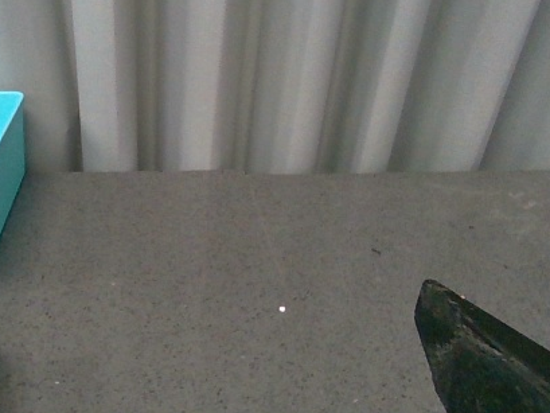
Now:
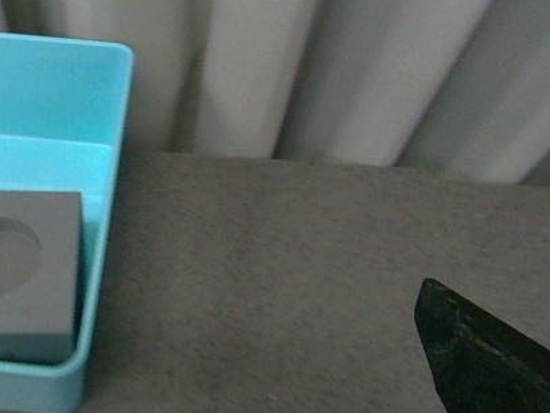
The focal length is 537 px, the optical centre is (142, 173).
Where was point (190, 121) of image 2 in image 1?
[79, 154]
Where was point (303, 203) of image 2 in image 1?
[151, 188]
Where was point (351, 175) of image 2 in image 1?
[189, 172]
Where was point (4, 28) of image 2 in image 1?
out of view
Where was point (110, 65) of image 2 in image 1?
[11, 104]
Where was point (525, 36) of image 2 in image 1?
[273, 66]
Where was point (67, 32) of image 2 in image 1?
out of view
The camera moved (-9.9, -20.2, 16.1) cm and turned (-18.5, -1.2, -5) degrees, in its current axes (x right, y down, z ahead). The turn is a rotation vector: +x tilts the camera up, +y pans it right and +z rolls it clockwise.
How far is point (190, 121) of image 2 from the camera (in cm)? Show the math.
Same point in image 1: (79, 154)
Lens distortion: small
Without the rotation = (79, 154) rotated by (18.5, 1.2, 5) degrees = (97, -33)
Parallax in y = -33 − 121 = -154 px
Pixels from centre = -33 − 173 = -206 px
Depth = (focal length × move down − pixels from centre × move ahead) / parallax = (537 × (-20.2) − (-206) × 16.1) / (-154) = (-10847.4 − (-3316.6)) / (-154) = -7530.8 / (-154) = 48.9 cm
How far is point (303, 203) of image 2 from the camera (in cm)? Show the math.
Same point in image 1: (151, 188)
Lens distortion: small
Without the rotation = (151, 188) rotated by (18.5, 1.2, 5) degrees = (169, 11)
Parallax in y = 11 − 203 = -192 px
Pixels from centre = 11 − 173 = -162 px
Depth = (focal length × move down − pixels from centre × move ahead) / parallax = (537 × (-20.2) − (-162) × 16.1) / (-192) = (-10847.4 − (-2608.2)) / (-192) = -8239.2 / (-192) = 42.9 cm
